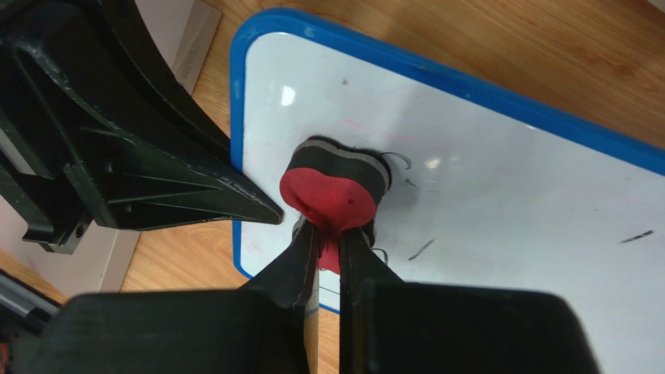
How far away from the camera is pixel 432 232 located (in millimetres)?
141

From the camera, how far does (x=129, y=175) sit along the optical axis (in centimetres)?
14.9

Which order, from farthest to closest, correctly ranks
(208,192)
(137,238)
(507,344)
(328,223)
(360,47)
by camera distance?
(137,238), (208,192), (328,223), (360,47), (507,344)

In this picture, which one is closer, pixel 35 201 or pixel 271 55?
pixel 271 55

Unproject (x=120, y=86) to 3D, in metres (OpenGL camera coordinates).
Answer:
(-0.072, 0.035, -0.116)

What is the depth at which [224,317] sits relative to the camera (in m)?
0.032

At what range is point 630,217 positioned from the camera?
4.35 inches

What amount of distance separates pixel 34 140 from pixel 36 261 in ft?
1.060

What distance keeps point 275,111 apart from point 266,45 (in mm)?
25

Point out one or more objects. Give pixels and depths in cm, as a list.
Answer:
- board (484, 195): 12.0 cm
- eraser (335, 183): 11.6 cm

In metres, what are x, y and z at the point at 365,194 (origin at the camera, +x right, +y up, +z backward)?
(0.013, -0.003, -0.115)

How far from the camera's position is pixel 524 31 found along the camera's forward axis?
0.205m

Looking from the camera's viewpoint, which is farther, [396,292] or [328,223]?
[328,223]

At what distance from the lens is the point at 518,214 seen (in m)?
0.121

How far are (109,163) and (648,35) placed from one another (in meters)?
0.293

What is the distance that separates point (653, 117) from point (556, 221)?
0.159 metres

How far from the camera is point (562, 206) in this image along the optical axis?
0.373 feet

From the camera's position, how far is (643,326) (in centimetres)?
14.0
